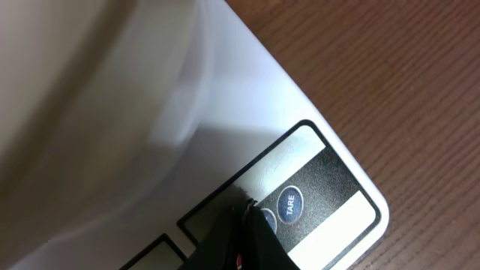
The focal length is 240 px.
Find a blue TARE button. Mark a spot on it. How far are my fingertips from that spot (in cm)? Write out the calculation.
Where the fingertips would meet: pixel (239, 221), depth ~ 9.5 cm
Blue TARE button: pixel (289, 203), depth ~ 9.9 cm
Ahead = object depth - fingertip depth = 9.9 - 9.5 = 0.4 cm
Right of the fingertips ~ 2.0 cm
Down from the fingertips ~ -0.6 cm
Distance = sqrt(ahead**2 + right**2 + down**2) = sqrt(0.4**2 + 2.0**2 + (-0.6)**2) = 2.1 cm
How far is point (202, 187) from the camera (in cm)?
9.6
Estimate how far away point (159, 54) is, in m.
0.103
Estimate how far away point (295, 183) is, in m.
0.099
